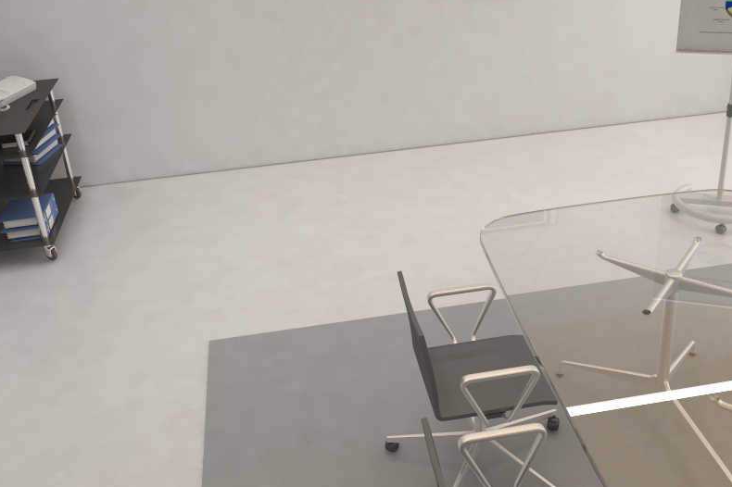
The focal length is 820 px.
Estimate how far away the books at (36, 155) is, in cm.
530.0
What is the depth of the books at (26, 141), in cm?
484.0
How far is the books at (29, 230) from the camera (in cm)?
506.9
